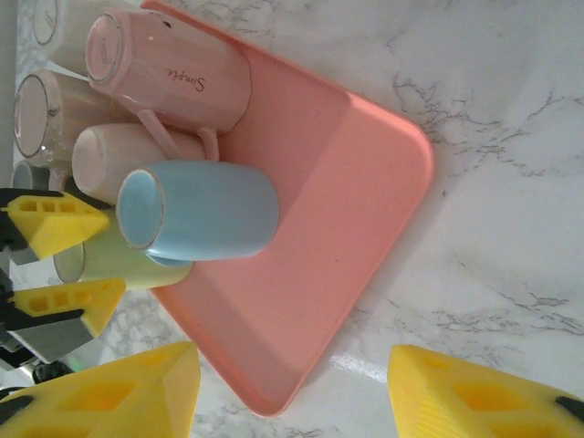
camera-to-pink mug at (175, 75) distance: 0.26 metres
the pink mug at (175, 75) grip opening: 0.08 metres
